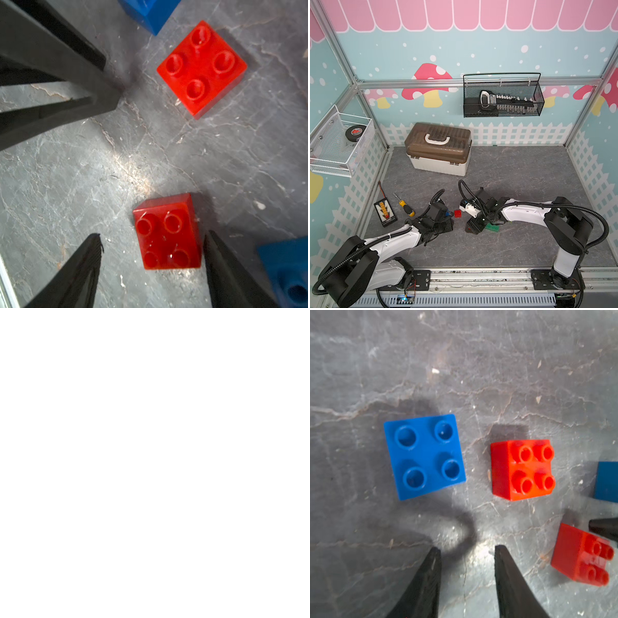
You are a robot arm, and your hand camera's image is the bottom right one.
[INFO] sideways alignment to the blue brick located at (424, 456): Left 18 mm.
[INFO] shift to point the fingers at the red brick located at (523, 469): Right 33 mm; up 39 mm.
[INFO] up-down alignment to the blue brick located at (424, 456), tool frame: Up 56 mm.
